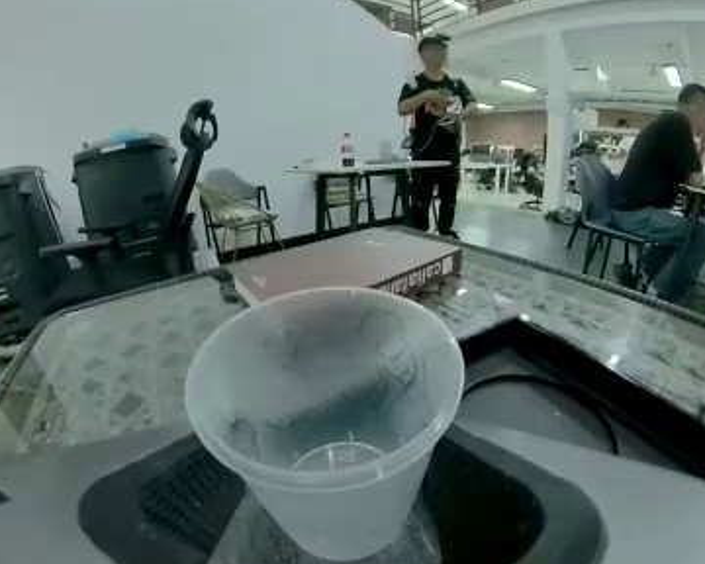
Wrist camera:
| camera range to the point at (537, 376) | 14.9 cm |
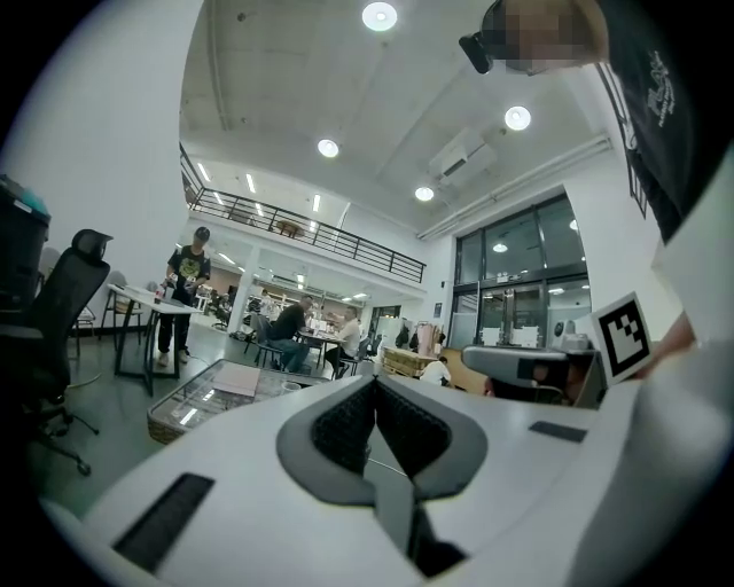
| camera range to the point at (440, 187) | 462.8 cm |
